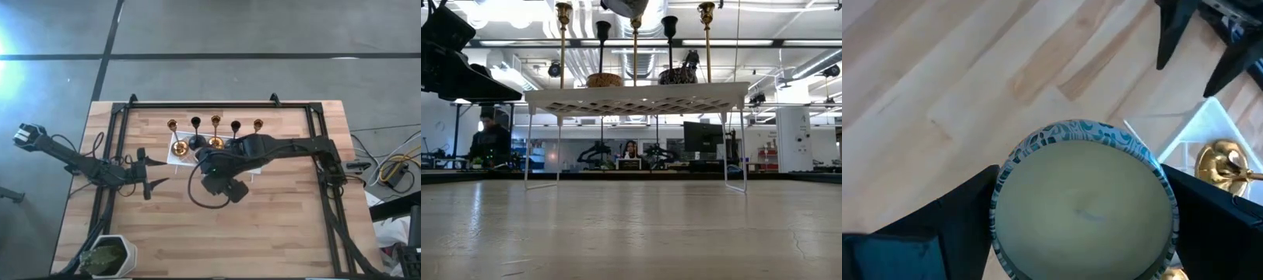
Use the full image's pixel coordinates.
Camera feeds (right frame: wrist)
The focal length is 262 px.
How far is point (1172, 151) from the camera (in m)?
0.24
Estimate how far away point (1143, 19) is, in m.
0.41
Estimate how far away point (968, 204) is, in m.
0.07
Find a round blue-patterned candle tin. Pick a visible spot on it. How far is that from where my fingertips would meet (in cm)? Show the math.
Where the fingertips would meet: pixel (1082, 180), depth ~ 10.9 cm
Round blue-patterned candle tin: pixel (1082, 204), depth ~ 8.3 cm
Ahead = object depth - fingertip depth = 8.3 - 10.9 = -2.6 cm
Right of the fingertips ~ -0.2 cm
Down from the fingertips ~ 0.3 cm
Total distance = sqrt(ahead**2 + right**2 + down**2) = sqrt((-2.6)**2 + (-0.2)**2 + 0.3**2) = 2.6 cm
